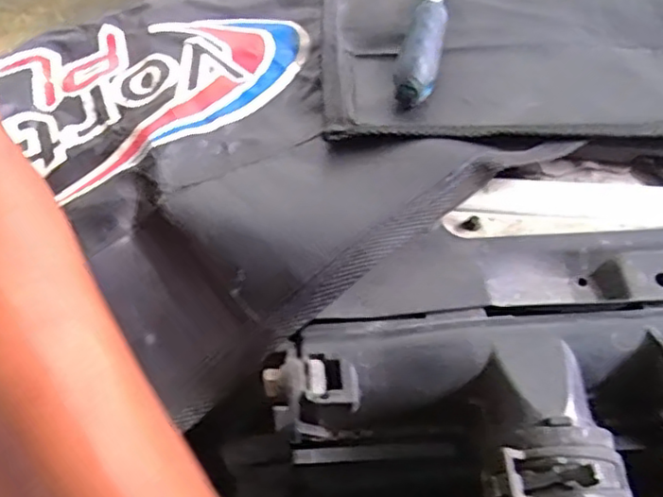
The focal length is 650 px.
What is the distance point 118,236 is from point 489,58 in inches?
9.54

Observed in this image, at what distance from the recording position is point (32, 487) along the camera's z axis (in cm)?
19.9

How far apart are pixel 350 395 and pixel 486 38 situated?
0.829 ft

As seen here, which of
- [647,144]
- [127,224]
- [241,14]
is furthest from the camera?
[241,14]

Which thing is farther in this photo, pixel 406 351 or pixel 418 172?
pixel 418 172

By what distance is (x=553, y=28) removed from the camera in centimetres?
41.2

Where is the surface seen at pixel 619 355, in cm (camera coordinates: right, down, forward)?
(11.6, 4.3, 27.9)

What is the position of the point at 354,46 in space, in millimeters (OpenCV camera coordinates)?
(14, -125, 397)

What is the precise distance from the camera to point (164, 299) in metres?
0.302

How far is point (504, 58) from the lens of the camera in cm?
39.7

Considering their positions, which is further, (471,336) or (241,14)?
(241,14)

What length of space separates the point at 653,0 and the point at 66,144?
0.375 meters

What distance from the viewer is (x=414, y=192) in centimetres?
30.9

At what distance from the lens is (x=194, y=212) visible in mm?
304

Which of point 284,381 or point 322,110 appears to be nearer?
point 284,381

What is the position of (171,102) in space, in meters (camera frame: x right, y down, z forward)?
(-0.087, -0.080, 0.346)

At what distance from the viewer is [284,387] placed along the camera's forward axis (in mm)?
270

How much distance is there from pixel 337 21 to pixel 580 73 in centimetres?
14.9

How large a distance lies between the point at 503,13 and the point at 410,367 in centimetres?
26.1

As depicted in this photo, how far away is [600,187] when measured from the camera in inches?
13.80

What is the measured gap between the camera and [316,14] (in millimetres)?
408

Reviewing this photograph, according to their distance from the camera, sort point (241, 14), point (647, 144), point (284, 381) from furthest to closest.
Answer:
1. point (241, 14)
2. point (647, 144)
3. point (284, 381)

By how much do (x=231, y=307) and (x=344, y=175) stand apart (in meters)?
0.088
